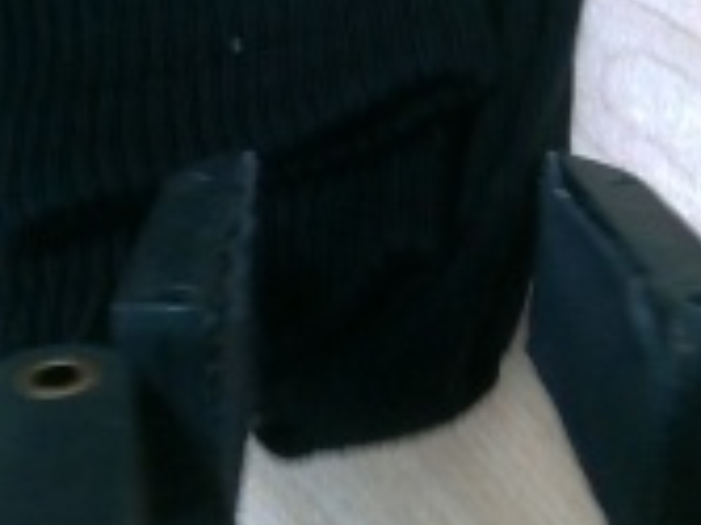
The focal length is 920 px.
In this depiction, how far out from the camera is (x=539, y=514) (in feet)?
0.44

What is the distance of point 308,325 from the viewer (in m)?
0.11

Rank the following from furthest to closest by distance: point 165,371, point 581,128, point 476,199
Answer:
1. point 581,128
2. point 476,199
3. point 165,371

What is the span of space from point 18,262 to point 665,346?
8.2 cm

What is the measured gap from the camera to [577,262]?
88mm

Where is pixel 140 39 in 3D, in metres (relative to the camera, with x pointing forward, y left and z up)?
(0.118, 0.028, 0.030)

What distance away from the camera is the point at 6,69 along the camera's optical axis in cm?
12.1

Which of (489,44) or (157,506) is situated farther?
(489,44)

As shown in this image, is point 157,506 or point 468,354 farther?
point 468,354

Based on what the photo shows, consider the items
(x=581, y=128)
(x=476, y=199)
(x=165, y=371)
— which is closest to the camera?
(x=165, y=371)

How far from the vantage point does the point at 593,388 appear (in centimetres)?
8.5

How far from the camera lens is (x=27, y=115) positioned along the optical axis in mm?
119

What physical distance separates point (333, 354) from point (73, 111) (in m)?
0.05

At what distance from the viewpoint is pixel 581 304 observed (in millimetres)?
87

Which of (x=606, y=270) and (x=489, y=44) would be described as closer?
(x=606, y=270)

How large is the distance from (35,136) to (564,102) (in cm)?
7.1

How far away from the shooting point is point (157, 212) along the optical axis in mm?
87

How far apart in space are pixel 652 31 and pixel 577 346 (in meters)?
0.07

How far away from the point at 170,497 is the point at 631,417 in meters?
0.04

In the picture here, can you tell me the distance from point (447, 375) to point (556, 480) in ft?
0.11

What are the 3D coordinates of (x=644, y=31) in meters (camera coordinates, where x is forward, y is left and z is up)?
(0.133, -0.043, 0.034)

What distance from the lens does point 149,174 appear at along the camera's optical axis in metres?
0.11

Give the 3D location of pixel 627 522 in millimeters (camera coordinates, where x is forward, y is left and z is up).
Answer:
(80, -23, -22)
